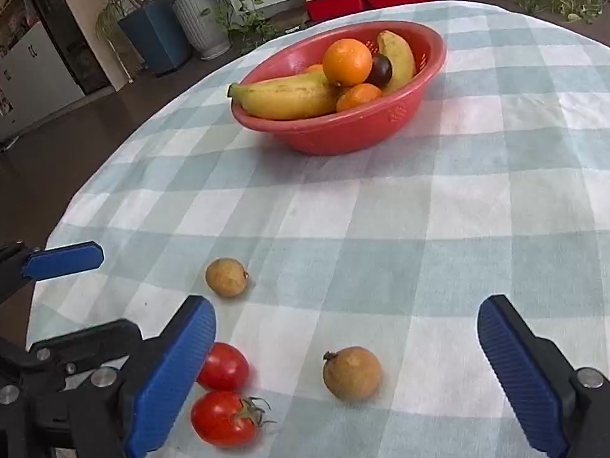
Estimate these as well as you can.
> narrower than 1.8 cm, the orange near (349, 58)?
no
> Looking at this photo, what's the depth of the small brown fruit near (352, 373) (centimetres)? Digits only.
15.8
